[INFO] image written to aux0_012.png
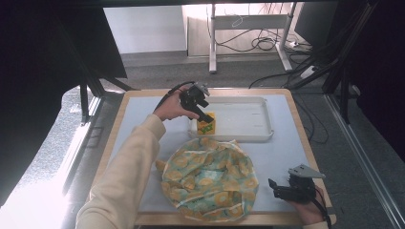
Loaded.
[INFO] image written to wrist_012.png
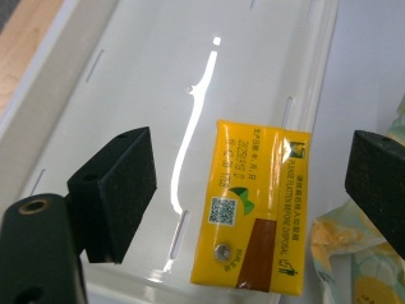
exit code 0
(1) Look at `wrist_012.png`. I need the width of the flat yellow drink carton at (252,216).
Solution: 37 millimeters
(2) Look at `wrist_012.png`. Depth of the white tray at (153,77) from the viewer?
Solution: 243 millimeters
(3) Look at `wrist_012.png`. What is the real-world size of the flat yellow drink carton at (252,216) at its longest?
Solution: 61 millimeters
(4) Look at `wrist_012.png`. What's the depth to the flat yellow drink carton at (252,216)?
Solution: 102 millimeters
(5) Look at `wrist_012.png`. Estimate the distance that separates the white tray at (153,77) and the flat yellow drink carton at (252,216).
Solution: 184 millimeters
